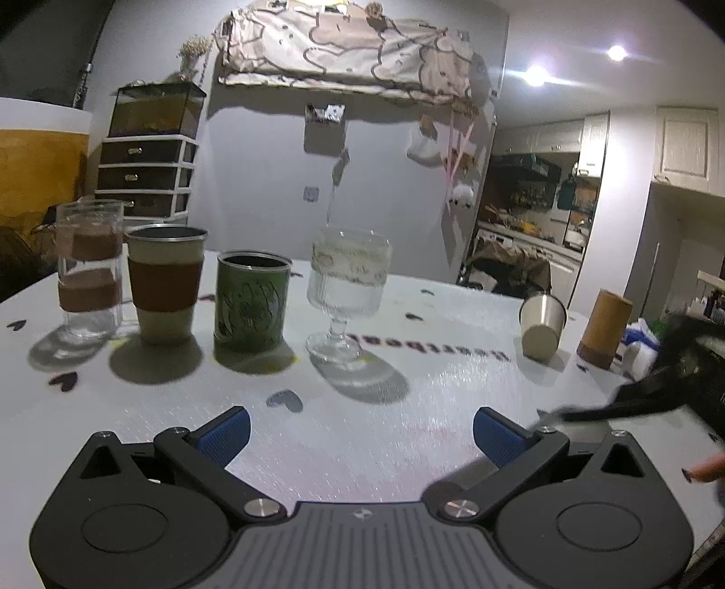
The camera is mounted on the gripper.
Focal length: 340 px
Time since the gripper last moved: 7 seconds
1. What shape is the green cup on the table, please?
Roughly cylindrical, with a round open top.
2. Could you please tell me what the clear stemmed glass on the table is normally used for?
It is normally used for holding drinks.
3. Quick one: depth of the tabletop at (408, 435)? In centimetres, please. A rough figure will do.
24
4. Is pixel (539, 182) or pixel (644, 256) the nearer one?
pixel (644, 256)
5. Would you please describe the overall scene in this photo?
A black gripper with blue pads on its fingers reaches over a white table holding several cups and a clear stemmed glass. Behind the table is a pale wall with a draped patterned cloth near the top and a small stack of dark drawers to the left. On the right, an opening shows a kitchen area with white cabinets.
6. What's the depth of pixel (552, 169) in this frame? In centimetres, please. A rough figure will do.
246
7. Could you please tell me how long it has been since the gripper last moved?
It has been 7 seconds since the gripper last moved.
